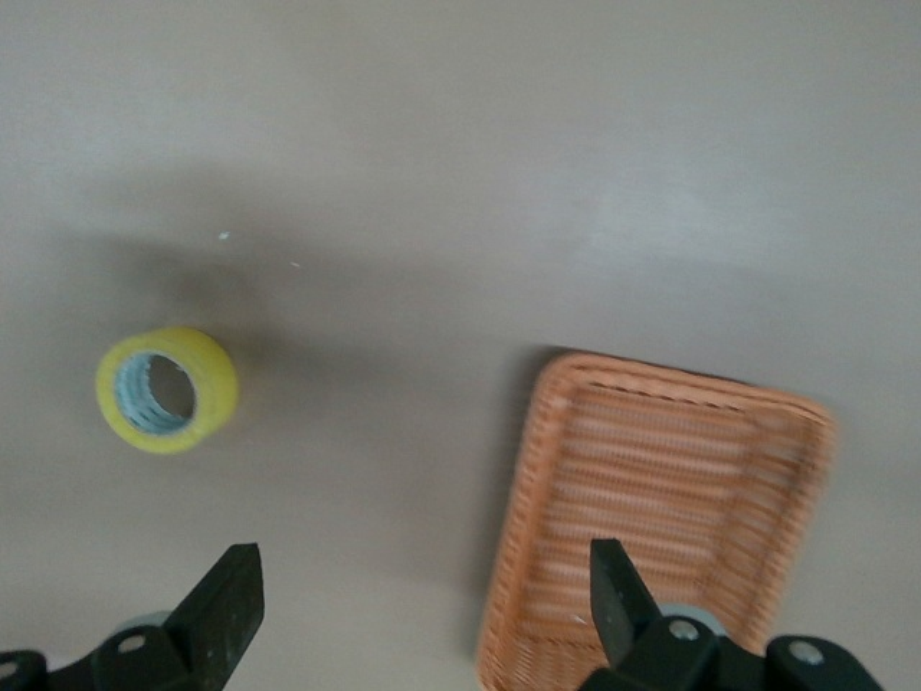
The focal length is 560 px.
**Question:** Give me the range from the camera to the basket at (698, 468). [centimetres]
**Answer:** Close to 51.3 cm.

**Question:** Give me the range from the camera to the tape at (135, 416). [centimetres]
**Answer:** Close to 50.4 cm.

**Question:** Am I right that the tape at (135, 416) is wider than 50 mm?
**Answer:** yes

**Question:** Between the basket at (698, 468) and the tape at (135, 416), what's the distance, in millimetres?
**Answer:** Roughly 518 mm.

